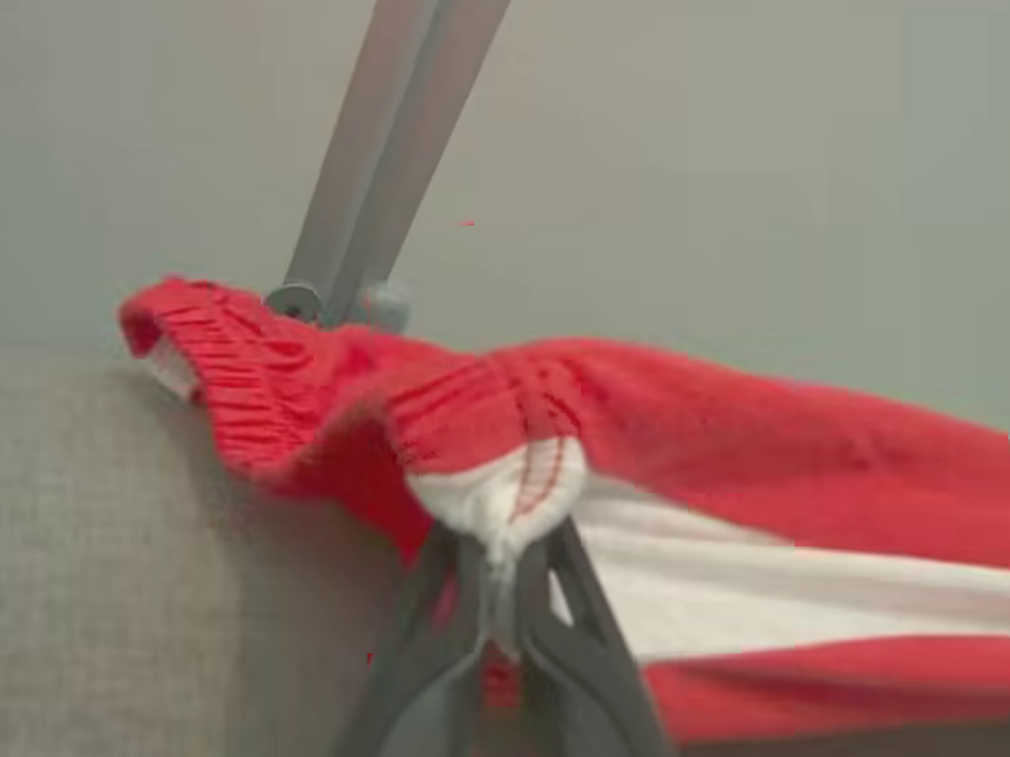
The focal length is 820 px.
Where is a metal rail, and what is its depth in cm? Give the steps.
Pixel: (408, 91)
Edge pixels: (347, 84), (455, 123)
Span in pixels = √((455 - 347)² + (123 - 84)²) = 115 px
Physical span ≈ 5.7 cm
Depth = focal length × physical span / span in pixels = 820 × 5.7 / 115 = 40.6 cm
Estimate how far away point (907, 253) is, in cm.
57.9
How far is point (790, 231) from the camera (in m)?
0.534
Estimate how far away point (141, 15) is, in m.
0.331
